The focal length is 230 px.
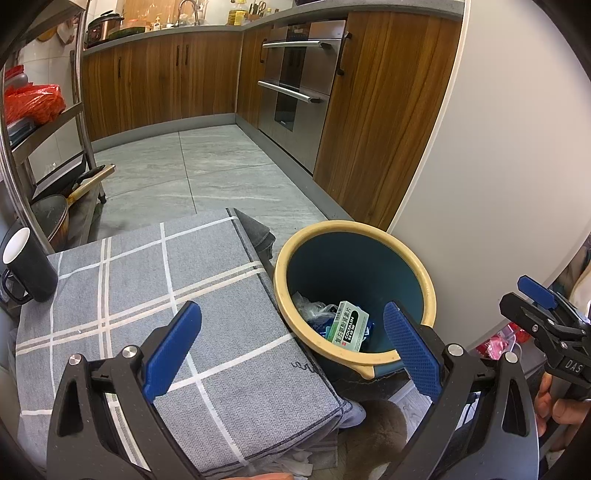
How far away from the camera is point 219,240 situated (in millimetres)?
371

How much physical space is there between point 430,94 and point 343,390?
2.212ft

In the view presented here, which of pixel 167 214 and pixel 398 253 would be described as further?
pixel 167 214

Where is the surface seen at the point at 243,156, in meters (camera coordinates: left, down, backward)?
(0.264, -0.458, -1.138)

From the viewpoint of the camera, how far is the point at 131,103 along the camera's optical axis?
3.311 ft

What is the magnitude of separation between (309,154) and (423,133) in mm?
488

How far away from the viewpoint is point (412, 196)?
0.369 m

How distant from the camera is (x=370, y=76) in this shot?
456 millimetres

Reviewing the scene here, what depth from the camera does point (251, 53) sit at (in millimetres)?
1006

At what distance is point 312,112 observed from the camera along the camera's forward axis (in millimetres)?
723

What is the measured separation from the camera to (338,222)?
0.399 m

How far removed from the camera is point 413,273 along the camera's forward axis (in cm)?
35.4

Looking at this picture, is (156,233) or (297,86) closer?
(156,233)

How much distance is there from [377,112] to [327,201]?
37.6 centimetres

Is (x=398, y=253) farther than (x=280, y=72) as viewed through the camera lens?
No

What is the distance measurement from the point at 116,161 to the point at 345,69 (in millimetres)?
1306

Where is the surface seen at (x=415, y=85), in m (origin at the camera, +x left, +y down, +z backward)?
(-0.274, -0.349, -0.362)

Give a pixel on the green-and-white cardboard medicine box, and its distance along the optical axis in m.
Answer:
(350, 326), 0.399 m
